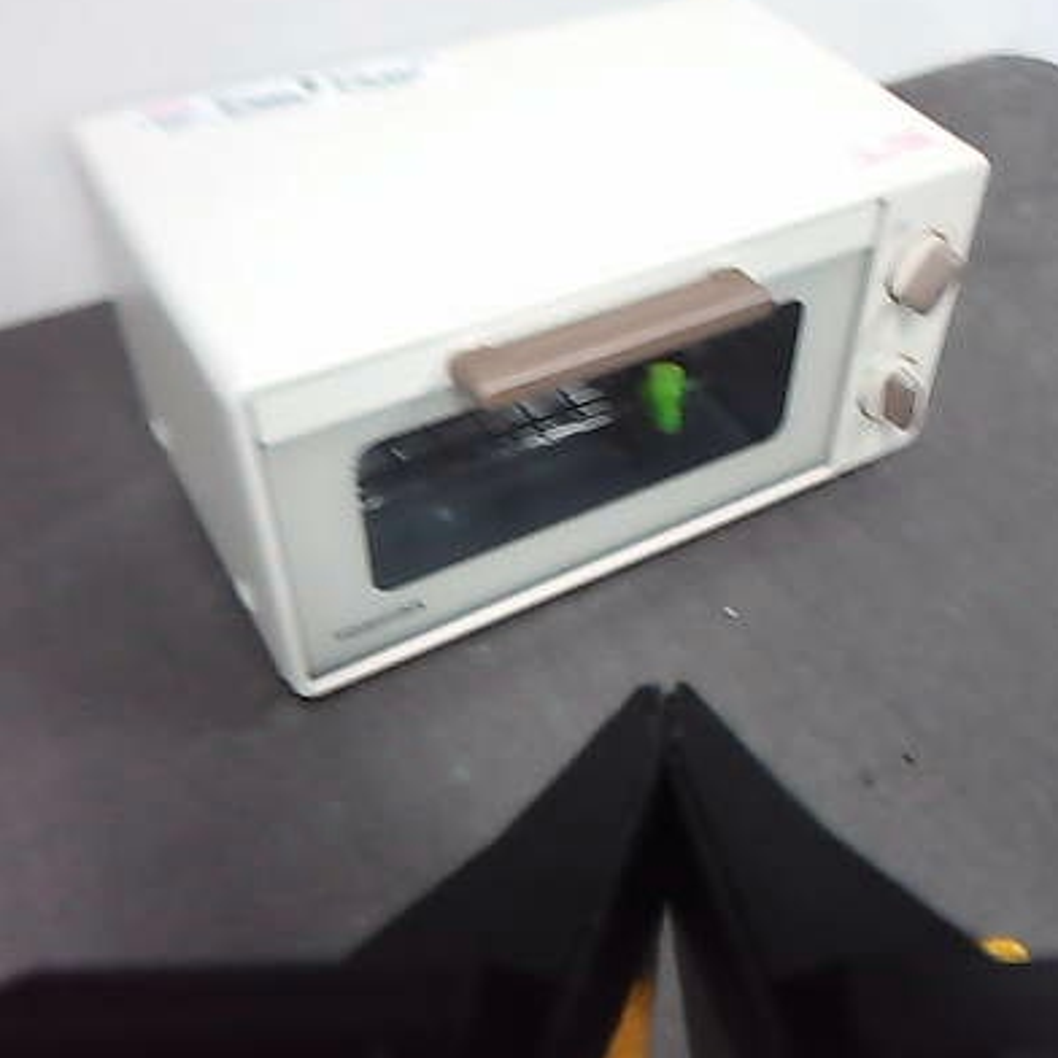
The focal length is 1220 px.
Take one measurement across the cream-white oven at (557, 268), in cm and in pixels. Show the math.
Physical size: about 27.2 cm
Edges: (503, 37), (627, 562)
Size in pixels = sqrt((627 - 503)^2 + (562 - 37)^2) = 539 px
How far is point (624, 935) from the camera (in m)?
0.096
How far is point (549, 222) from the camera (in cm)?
50.5
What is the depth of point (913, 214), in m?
0.560
